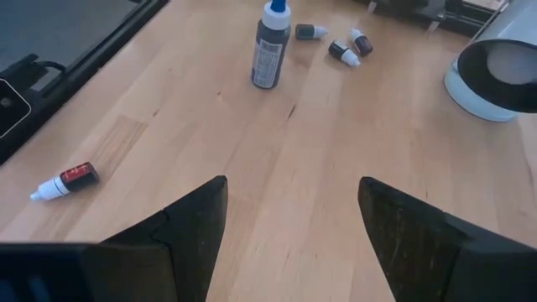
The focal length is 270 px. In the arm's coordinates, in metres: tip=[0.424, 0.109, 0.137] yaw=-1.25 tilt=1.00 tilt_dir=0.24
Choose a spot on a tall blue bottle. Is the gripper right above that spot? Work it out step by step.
Tall blue bottle: at (270, 47)
Going straight down, the gripper lands at: (259, 274)
Error right in the picture ~ 0.000 m
Error up in the picture ~ 0.201 m
Picture right, in the arm's axes = (cos(yaw), sin(yaw)) = (cos(-1.25), sin(-1.25)) = (0.315, -0.949)
Picture up, in the arm's axes = (-sin(yaw), cos(yaw)) = (0.949, 0.315)
Move = error right * picture right + error up * picture up = 0.000 * (0.315, -0.949) + 0.201 * (0.949, 0.315) = (0.191, 0.063) m
New position = tip + move = (0.424, 0.109) + (0.191, 0.063) = (0.615, 0.172) m
Length of the move = sqrt(0.191**2 + 0.063**2) = 0.201 m
Lined up (within 0.02 m)? 0.201 >= 0.02, so no
